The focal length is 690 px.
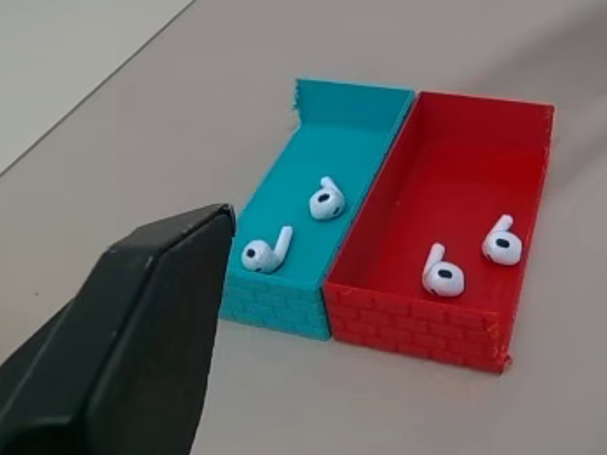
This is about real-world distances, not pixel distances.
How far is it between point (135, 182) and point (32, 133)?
0.316 ft

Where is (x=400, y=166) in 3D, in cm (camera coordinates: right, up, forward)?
(4.8, 3.0, 33.7)

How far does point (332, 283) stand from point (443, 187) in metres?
0.096

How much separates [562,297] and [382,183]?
9.5 centimetres

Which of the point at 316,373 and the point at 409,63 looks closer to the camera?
the point at 316,373

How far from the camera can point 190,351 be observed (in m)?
0.087

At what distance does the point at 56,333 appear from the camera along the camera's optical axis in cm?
7.1

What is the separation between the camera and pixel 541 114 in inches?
13.37

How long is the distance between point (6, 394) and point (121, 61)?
1.515 feet

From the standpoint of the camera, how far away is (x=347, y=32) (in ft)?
1.590

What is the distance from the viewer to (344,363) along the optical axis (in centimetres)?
27.6

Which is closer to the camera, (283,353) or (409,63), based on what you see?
(283,353)

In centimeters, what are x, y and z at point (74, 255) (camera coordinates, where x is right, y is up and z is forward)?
(-11.1, -1.3, 35.3)

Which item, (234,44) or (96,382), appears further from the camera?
(234,44)

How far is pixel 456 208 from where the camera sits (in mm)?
328

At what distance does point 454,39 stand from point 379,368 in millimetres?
272

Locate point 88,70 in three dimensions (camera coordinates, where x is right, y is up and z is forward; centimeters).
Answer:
(-14.8, 11.0, 49.5)

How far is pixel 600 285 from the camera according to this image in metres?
0.281

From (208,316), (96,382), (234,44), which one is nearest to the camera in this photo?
(96,382)

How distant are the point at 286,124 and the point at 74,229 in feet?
0.424

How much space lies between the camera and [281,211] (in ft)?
1.145

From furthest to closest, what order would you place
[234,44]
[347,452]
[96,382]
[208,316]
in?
1. [234,44]
2. [347,452]
3. [208,316]
4. [96,382]

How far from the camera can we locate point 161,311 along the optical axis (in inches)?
3.00
